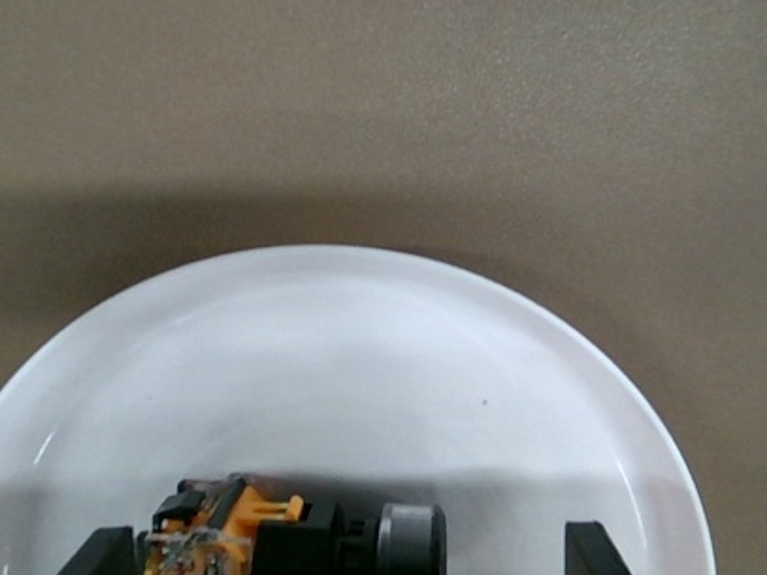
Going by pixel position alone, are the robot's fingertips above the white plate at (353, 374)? no
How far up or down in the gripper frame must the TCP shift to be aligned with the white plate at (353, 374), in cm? 3.3 cm up
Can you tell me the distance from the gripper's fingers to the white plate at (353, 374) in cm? approx. 3.7 cm
